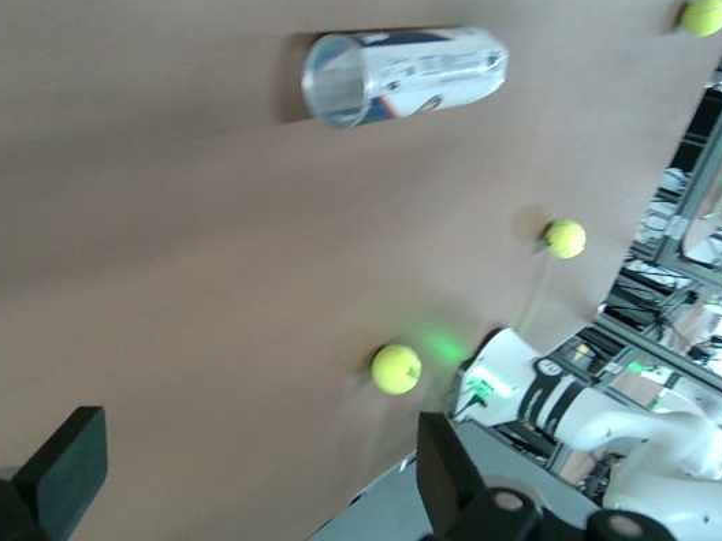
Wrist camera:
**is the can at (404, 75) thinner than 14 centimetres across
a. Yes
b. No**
a

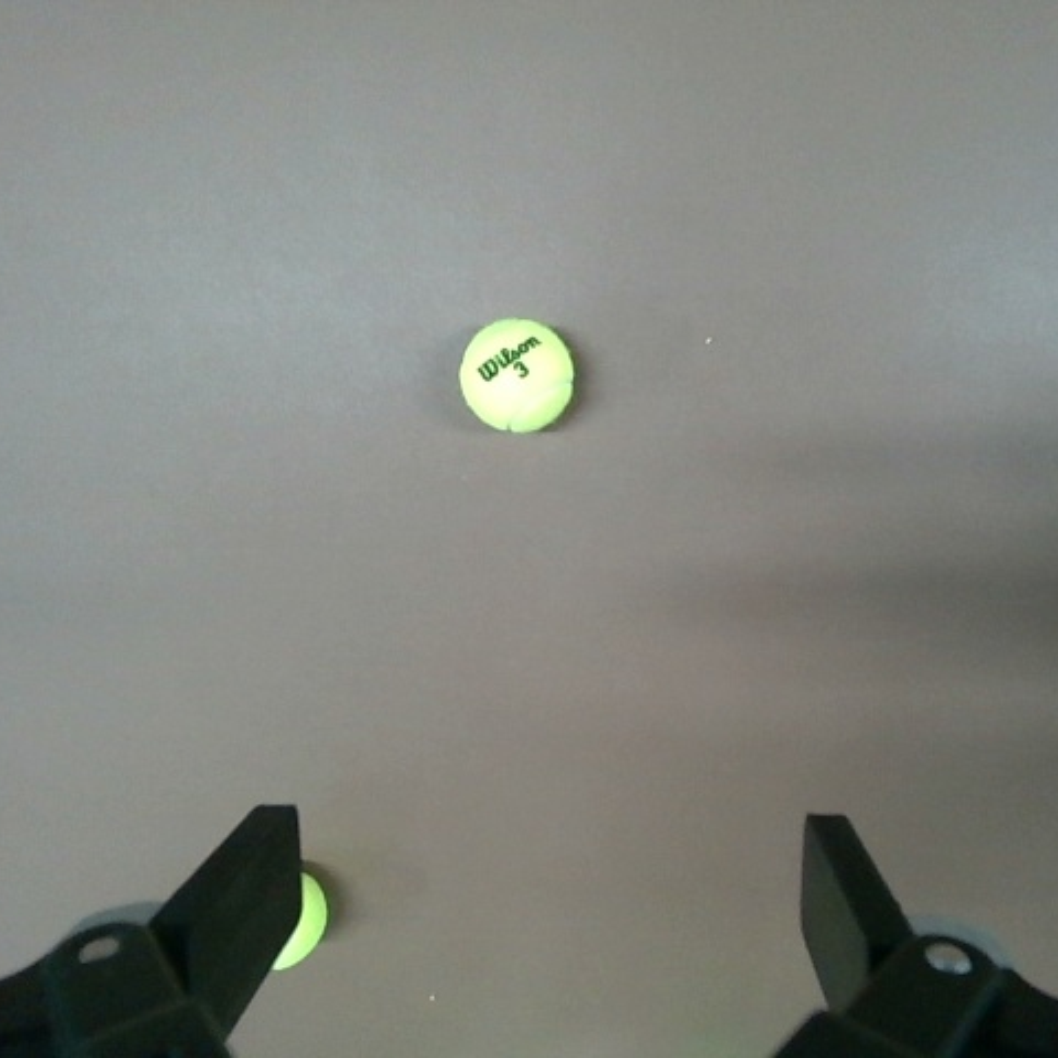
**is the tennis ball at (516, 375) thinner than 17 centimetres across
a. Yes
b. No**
a

